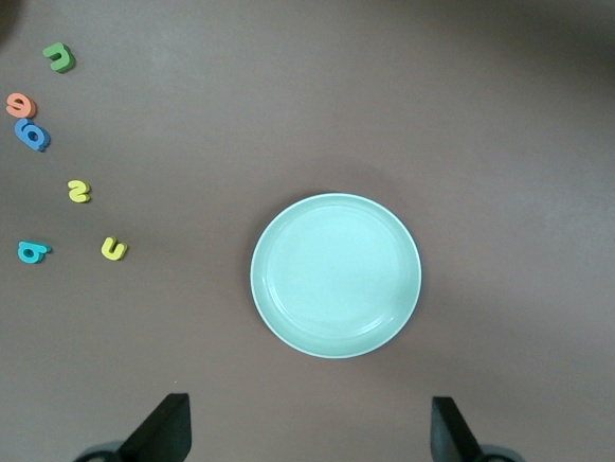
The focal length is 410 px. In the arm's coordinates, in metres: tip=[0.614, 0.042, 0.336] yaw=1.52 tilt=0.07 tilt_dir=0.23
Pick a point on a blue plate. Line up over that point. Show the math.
Blue plate: at (335, 274)
Where the gripper would land: (324, 255)
Offset right in the picture: about 0.012 m
Offset up in the picture: about -0.024 m
Picture right, in the arm's axes = (cos(yaw), sin(yaw)) = (cos(1.52), sin(1.52)) = (0.051, 0.999)
Picture up, in the arm's axes = (-sin(yaw), cos(yaw)) = (-0.999, 0.051)
Move = offset right * picture right + offset up * picture up = 0.012 * (0.051, 0.999) + (-0.024) * (-0.999, 0.051) = (0.025, 0.011) m
New position = tip + move = (0.614, 0.042) + (0.025, 0.011) = (0.639, 0.053) m
Length of the move = sqrt(0.025^2 + 0.011^2) = 0.027 m
Lined up before moving (within 0.02 m)? 0.027 >= 0.02, so no
